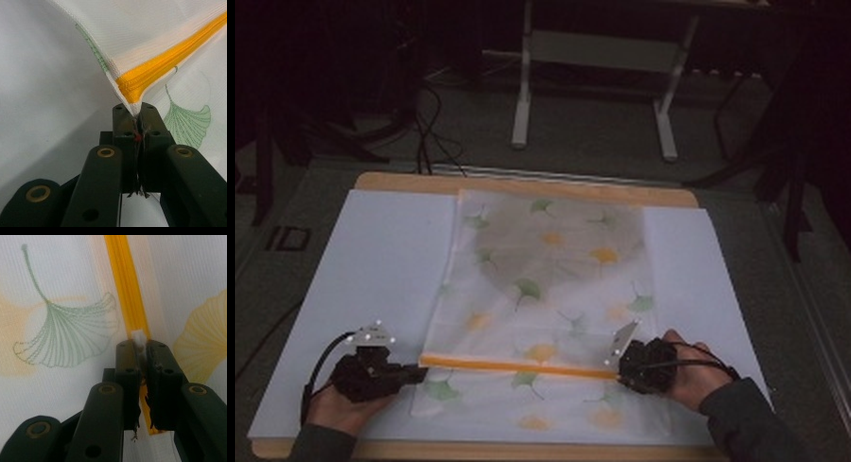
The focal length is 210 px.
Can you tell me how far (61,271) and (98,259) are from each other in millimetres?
22

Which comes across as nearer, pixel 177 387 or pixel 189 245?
pixel 177 387

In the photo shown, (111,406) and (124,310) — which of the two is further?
(124,310)

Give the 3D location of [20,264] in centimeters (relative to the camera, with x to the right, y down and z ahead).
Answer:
(-5.1, -4.6, 11.3)

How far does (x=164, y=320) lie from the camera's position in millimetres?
120

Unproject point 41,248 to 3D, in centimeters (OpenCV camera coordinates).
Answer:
(-3.9, -5.4, 11.2)

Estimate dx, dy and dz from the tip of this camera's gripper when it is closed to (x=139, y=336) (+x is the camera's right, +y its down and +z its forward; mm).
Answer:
(1, -13, -5)

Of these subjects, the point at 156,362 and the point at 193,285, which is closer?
the point at 156,362

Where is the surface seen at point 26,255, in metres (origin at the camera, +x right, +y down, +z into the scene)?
(-0.047, -0.051, 0.113)

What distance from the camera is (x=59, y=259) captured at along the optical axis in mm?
114

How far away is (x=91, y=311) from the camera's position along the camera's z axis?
12.1cm

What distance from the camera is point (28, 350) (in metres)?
0.122

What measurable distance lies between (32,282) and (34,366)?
4.9 centimetres

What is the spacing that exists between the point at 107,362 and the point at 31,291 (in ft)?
0.192

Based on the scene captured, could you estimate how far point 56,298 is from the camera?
4.64 inches

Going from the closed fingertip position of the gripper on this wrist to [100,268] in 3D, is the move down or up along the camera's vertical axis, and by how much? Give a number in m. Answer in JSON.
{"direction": "up", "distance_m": 0.052}

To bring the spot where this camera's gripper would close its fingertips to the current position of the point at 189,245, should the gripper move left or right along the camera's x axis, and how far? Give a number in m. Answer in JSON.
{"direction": "right", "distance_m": 0.030}

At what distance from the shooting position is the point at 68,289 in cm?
11.7

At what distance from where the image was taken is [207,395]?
66 millimetres

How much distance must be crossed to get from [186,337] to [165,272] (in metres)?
0.040

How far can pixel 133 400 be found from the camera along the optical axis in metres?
0.077

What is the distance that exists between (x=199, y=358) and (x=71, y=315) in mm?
81

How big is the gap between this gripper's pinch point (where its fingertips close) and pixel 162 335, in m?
0.020

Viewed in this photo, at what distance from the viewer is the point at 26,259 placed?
0.371 ft

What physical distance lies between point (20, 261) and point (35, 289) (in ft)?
0.053
